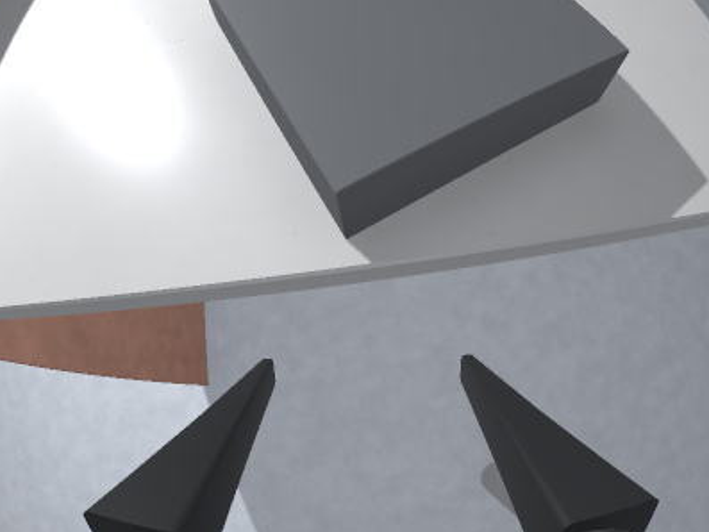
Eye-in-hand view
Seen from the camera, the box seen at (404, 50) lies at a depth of 183 mm.
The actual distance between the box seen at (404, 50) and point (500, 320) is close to 1047 mm.
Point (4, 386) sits 1133 mm from the camera.
